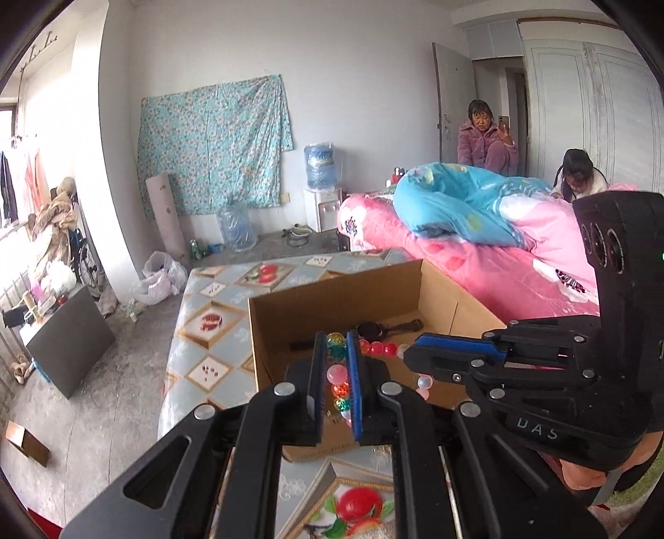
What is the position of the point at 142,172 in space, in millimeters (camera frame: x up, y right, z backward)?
(878, -1555, -1528)

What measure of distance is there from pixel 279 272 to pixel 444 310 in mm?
423

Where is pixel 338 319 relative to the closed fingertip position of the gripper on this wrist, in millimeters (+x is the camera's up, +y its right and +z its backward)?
(-34, 11, -311)

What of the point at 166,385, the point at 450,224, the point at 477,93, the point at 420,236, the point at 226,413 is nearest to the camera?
the point at 226,413

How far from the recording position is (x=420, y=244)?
26.56 inches

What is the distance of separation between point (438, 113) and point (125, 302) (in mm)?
3276

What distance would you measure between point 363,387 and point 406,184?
72.0 cm

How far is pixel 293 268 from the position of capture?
2.181 feet

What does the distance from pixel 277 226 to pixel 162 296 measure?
3.905 feet

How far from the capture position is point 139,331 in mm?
1164

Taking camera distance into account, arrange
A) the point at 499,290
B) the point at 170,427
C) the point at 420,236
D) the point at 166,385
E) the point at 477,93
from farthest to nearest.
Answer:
the point at 477,93
the point at 420,236
the point at 499,290
the point at 166,385
the point at 170,427

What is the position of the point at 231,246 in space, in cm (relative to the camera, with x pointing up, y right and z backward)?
(27.5, -83.7, -199.6)

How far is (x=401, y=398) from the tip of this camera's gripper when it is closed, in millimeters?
62

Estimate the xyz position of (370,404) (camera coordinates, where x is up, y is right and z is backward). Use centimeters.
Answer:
(-4.1, 1.2, -7.6)

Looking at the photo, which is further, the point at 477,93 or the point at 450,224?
the point at 477,93

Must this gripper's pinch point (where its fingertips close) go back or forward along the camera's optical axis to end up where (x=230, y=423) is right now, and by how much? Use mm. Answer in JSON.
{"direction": "back", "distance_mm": 62}

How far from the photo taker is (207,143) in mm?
1657

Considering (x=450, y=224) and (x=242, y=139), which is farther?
(x=242, y=139)

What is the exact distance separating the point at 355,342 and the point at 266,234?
2.243m

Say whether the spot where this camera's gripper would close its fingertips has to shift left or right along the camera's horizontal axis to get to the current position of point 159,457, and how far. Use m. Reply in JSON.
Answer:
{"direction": "left", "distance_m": 0.047}

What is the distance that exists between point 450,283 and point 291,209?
2.038 metres

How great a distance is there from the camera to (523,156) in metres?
2.001

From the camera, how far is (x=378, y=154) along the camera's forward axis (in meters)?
2.161

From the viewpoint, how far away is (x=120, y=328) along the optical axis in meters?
1.189

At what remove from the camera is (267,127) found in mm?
1784

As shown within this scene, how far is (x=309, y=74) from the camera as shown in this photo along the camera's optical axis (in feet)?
5.395

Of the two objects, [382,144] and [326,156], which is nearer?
[326,156]
